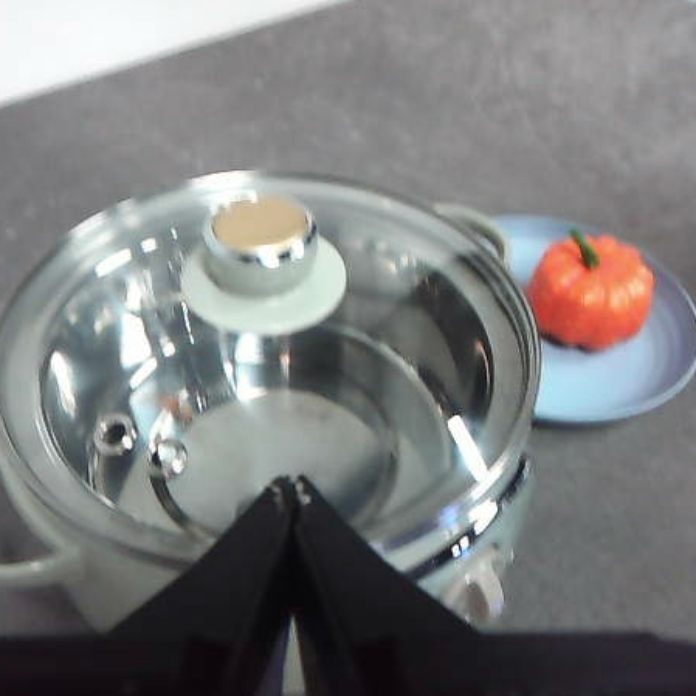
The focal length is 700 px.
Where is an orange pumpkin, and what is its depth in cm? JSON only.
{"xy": [591, 287], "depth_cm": 45.7}
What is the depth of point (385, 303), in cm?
38.3
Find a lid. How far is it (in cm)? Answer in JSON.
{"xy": [239, 329], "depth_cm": 27.5}
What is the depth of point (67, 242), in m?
0.36
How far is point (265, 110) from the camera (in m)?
0.73
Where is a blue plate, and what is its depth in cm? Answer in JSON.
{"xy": [625, 380], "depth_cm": 46.9}
